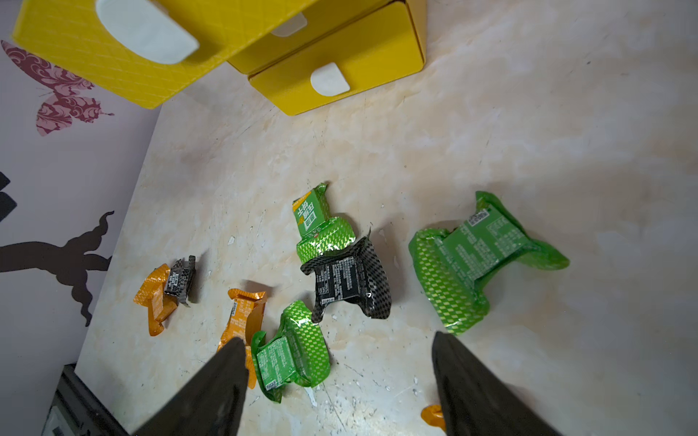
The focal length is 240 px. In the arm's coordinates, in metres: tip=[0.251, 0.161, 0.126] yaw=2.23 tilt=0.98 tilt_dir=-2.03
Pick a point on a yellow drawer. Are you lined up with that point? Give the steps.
Yellow drawer: pixel (374, 50)
Going straight down, the gripper lands at: (425, 333)
Gap right in the picture ≈ -0.004 m
Gap up in the picture ≈ 0.222 m
Picture right, in the arm's axes = (cos(yaw), sin(yaw)) = (cos(2.23), sin(2.23)) = (-0.612, 0.790)
Picture up, in the arm's axes = (-sin(yaw), cos(yaw)) = (-0.790, -0.612)
Move = gap right × picture right + gap up × picture up = -0.004 × (-0.612, 0.790) + 0.222 × (-0.790, -0.612) = (-0.173, -0.139) m
Target = tip + move = (0.251, 0.161) + (-0.173, -0.139) = (0.078, 0.022) m
Length of the move = √((-0.173)² + (-0.139)²) = 0.222 m
Lined up (within 0.02 m)? 0.222 ≥ 0.02, so no
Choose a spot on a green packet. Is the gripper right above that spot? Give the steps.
Green packet: pixel (459, 258)
Going straight down, the gripper lands at: (425, 333)
Gap right in the picture ≈ 0.034 m
Gap up in the picture ≈ 0.047 m
Picture right, in the arm's axes = (cos(yaw), sin(yaw)) = (cos(2.23), sin(2.23)) = (-0.612, 0.790)
Picture up, in the arm's axes = (-sin(yaw), cos(yaw)) = (-0.790, -0.612)
Move = gap right × picture right + gap up × picture up = 0.034 × (-0.612, 0.790) + 0.047 × (-0.790, -0.612) = (-0.058, -0.002) m
Target = tip + move = (0.251, 0.161) + (-0.058, -0.002) = (0.193, 0.159) m
Length of the move = √((-0.058)² + (-0.002)²) = 0.058 m
Lined up (within 0.02 m)? 0.058 ≥ 0.02, so no
